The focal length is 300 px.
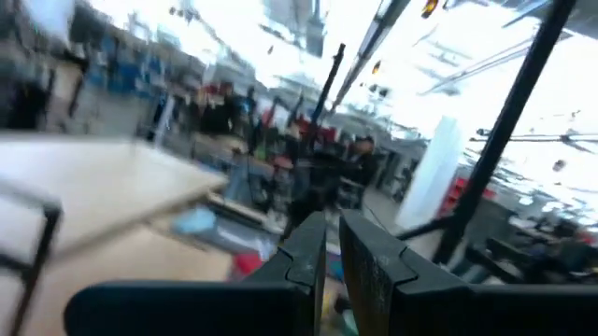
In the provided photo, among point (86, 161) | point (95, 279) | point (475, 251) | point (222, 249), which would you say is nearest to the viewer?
point (86, 161)

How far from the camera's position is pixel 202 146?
8.547 feet

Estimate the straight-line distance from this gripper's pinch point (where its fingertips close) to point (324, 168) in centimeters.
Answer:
48.8

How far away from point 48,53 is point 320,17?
273.3cm

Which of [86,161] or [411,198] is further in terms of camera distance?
[411,198]

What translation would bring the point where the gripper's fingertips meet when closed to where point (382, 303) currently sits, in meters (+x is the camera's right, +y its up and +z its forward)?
(0.007, -0.009, -0.046)

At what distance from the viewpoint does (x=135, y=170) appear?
1.267ft

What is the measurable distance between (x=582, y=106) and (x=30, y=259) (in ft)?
11.221

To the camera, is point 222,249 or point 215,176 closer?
point 215,176

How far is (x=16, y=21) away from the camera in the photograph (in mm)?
2606

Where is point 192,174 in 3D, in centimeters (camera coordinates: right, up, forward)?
(-17.0, -0.5, 47.5)

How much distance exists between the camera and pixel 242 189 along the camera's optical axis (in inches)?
101.11

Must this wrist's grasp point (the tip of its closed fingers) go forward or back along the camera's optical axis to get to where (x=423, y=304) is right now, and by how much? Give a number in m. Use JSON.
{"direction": "back", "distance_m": 0.064}

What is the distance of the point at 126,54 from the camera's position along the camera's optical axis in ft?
11.398

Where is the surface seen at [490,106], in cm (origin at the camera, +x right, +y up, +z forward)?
(192.1, 64.9, 305.0)

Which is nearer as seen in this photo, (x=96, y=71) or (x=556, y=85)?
(x=556, y=85)

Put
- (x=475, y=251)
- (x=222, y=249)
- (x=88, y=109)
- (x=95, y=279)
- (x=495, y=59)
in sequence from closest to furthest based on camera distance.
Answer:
1. (x=95, y=279)
2. (x=222, y=249)
3. (x=475, y=251)
4. (x=495, y=59)
5. (x=88, y=109)

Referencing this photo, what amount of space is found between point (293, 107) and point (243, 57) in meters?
0.907

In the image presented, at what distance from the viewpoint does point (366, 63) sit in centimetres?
336.2

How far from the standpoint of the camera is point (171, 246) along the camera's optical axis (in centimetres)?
53.0

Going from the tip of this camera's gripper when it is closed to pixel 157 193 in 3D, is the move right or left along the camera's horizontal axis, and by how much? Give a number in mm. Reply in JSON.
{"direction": "left", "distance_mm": 170}

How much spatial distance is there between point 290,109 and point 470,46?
6.108 ft

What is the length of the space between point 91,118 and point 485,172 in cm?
390.6

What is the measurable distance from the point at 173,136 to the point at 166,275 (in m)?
2.788

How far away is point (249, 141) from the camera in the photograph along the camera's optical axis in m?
2.609

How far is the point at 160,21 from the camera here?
133.98 inches

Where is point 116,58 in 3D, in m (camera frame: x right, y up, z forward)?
(-2.153, 1.310, 3.488)
